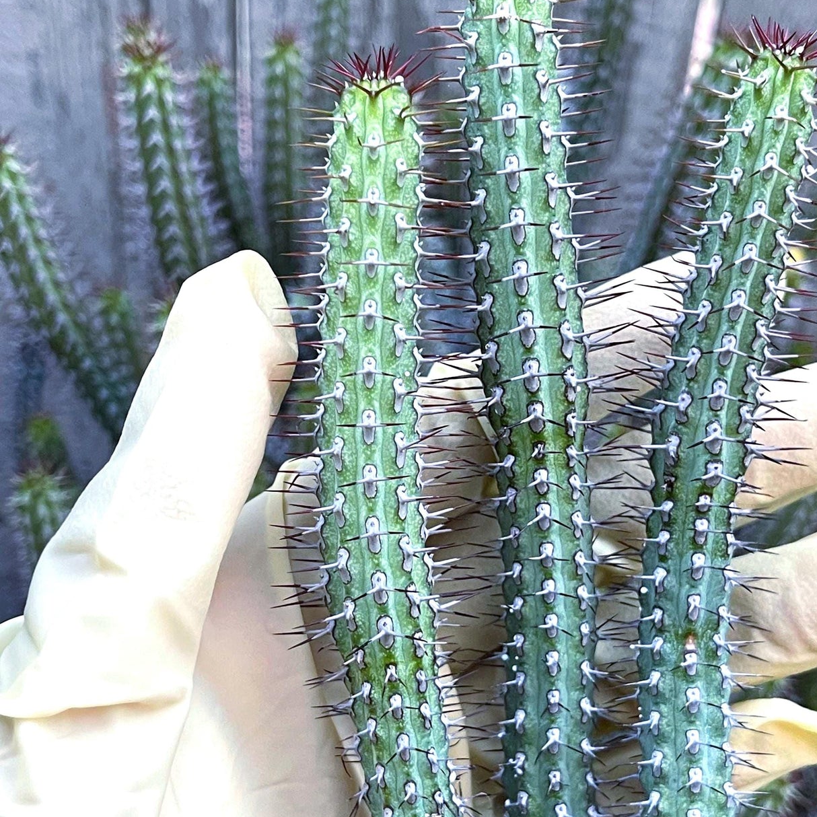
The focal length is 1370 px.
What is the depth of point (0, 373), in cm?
43.8
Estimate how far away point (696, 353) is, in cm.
29.9
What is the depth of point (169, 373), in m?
0.308
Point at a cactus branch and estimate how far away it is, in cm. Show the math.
Pixel: (165, 155)
Endpoints: (134, 19), (191, 274)
Span in the image = √((191 − 134)² + (274 − 19)²) = 261 px
Real span ≈ 7.5 cm
Depth = focal length × real span ÷ span in the image = 1370 × 7.5 ÷ 261 = 39.4 cm
